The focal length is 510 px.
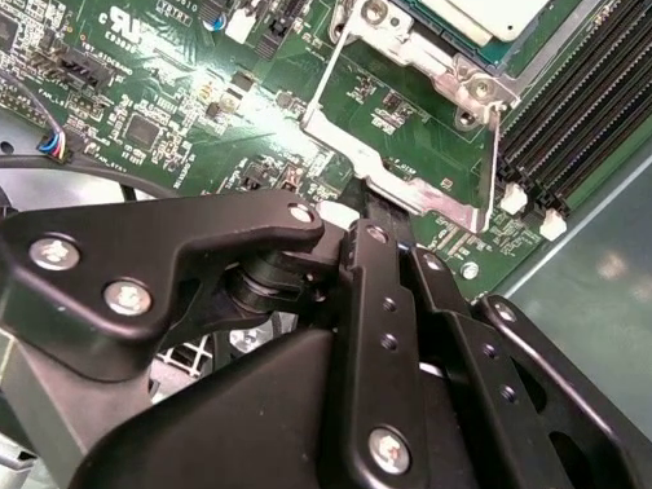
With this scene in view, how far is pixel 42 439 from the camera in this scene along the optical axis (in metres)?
0.068

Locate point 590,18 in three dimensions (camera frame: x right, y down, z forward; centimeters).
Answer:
(9.0, -7.7, 16.8)

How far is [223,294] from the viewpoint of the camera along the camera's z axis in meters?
0.113

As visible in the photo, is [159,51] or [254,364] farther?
[159,51]

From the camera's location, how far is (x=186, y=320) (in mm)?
101

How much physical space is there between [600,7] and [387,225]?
108mm

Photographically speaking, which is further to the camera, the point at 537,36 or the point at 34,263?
the point at 537,36

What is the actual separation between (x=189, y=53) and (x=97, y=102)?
42 mm

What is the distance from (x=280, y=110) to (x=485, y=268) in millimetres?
112

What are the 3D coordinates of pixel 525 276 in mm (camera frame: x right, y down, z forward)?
(86, 14, 220)

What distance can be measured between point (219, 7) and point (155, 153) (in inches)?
2.74

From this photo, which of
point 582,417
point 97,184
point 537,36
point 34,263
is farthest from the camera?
point 97,184

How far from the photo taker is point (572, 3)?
0.541 ft

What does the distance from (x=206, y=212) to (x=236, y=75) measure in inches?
3.97

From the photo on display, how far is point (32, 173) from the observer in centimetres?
22.6

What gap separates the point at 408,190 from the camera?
0.166 m

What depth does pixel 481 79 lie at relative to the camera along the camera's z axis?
0.174 m

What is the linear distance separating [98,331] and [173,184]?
15.2cm

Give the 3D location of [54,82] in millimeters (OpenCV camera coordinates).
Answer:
(-101, -61, 189)

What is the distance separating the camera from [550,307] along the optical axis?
19.9cm

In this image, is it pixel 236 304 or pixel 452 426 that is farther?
pixel 236 304

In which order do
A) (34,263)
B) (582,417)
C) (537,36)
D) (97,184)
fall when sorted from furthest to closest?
(97,184), (537,36), (582,417), (34,263)

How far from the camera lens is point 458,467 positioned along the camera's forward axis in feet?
0.255
